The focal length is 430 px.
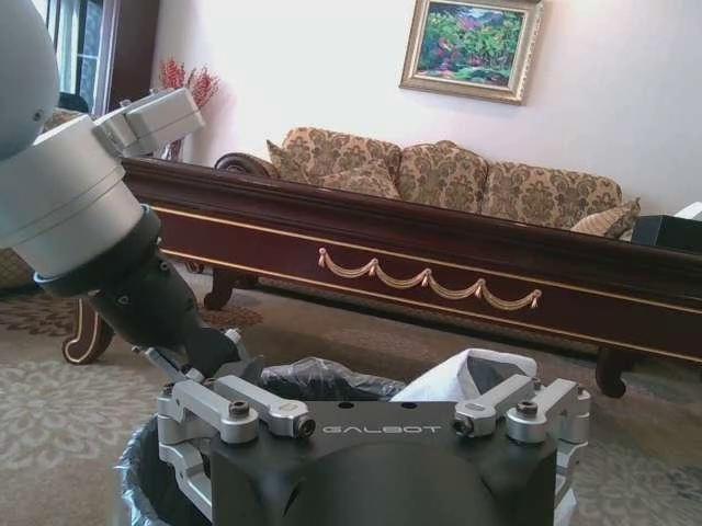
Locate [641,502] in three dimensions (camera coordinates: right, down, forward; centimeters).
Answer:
(59.8, 48.1, 86.3)

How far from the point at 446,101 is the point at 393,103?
35.1 centimetres

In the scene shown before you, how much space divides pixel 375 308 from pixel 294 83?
69.77 inches

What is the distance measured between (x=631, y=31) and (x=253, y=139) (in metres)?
2.492

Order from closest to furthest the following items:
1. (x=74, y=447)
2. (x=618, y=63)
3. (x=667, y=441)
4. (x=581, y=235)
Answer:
(x=74, y=447)
(x=581, y=235)
(x=667, y=441)
(x=618, y=63)

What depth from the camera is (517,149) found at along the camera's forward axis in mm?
2777

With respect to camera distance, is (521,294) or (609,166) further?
(609,166)

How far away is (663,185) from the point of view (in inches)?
104.59

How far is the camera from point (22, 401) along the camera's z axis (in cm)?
82.4

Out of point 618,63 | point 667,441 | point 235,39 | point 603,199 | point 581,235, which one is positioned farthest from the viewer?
point 235,39

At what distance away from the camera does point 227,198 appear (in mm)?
917

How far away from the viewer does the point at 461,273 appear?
0.866 metres

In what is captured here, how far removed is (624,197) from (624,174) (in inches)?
5.69

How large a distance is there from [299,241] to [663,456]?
1.076 metres

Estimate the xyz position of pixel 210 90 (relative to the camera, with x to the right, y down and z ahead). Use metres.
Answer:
(-0.946, -1.224, 2.988)

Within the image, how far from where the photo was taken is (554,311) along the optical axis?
849mm

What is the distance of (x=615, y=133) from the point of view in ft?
8.769

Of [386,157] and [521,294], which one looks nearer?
[521,294]

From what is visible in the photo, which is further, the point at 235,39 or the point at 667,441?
the point at 235,39

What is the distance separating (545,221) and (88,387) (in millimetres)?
2301

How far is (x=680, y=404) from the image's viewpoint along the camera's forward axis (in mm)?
1562

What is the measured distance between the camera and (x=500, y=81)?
274.3 centimetres

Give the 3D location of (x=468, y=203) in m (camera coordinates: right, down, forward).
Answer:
(0.727, -0.368, 2.536)
